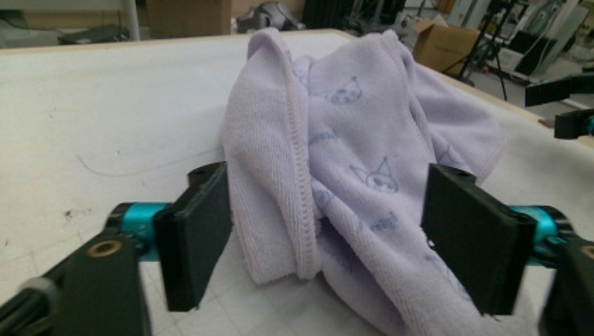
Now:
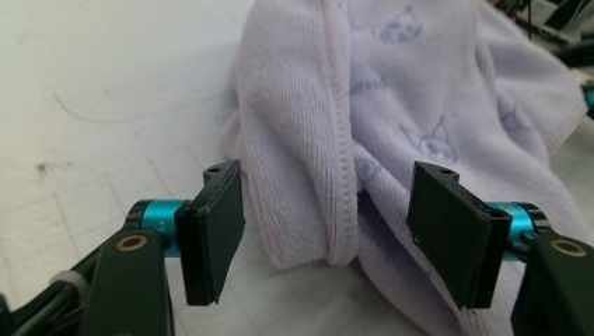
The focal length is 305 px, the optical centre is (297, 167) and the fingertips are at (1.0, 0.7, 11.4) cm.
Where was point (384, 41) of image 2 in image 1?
[334, 103]
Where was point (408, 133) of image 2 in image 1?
[356, 171]
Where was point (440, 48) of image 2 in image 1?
[377, 106]
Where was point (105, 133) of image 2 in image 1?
[118, 184]
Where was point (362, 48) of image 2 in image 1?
[318, 109]
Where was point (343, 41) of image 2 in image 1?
[302, 105]
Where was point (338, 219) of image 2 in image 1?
[300, 238]
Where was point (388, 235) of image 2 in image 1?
[346, 252]
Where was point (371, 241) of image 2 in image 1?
[331, 257]
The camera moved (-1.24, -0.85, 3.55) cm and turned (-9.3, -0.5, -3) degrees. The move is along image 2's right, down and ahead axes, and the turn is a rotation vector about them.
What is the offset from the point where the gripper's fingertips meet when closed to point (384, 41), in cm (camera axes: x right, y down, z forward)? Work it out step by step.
Match in image 1: (334, 103)
Lens distortion: small
With the camera's turn undone = (334, 103) rotated by (9.3, 0.5, 3) degrees = (343, 51)
Shift in x = 343 - 384 = -41 px
Pixels from centre = 343 - 297 = 46 px
Depth = (focal length × move right - pixels from centre × move ahead) / shift = (305 × (-1.24) - 46 × 3.55) / (-41) = (-378.2 - 163.3) / (-41) = -541.5 / (-41) = 13.2 cm
Right of the camera = (x - centre x) × depth / focal length = (384 - 297) × 13.2 / 305 = 3.8 cm
Down from the camera = (y - centre y) × depth / focal length = (41 - 167) × 13.2 / 305 = -5.5 cm
From the fingertips = (right, down, depth) - fingertips = (3.8, -5.5, 13.2) - (1.0, 0.7, 11.4) = (2.8, -6.2, 1.8) cm
Would the fingertips close on that exact spot? no
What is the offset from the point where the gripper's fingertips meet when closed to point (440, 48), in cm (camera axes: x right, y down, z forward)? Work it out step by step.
Match in image 1: (377, 106)
Lens distortion: small
With the camera's turn undone = (377, 106) rotated by (9.3, 0.5, 3) degrees = (388, 57)
Shift in x = 388 - 440 = -52 px
Pixels from centre = 388 - 297 = 91 px
Depth = (focal length × move right - pixels from centre × move ahead) / shift = (305 × (-1.24) - 91 × 3.55) / (-52) = (-378.2 - 323.05) / (-52) = -701.25 / (-52) = 13.5 cm
Right of the camera = (x - centre x) × depth / focal length = (440 - 297) × 13.5 / 305 = 6.3 cm
Down from the camera = (y - centre y) × depth / focal length = (48 - 167) × 13.5 / 305 = -5.3 cm
From the fingertips = (right, down, depth) - fingertips = (6.3, -5.3, 13.5) - (1.0, 0.7, 11.4) = (5.3, -6.0, 2.1) cm
Would the fingertips close on that exact spot? no
